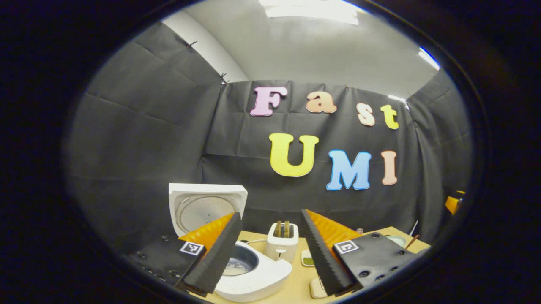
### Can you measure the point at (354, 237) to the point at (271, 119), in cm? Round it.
103 centimetres

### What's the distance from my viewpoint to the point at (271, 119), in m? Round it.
1.02 metres

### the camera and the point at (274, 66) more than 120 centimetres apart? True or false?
true

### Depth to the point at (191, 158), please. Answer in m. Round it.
0.91 metres

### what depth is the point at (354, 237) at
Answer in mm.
71 millimetres

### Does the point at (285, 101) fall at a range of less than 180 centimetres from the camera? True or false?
true

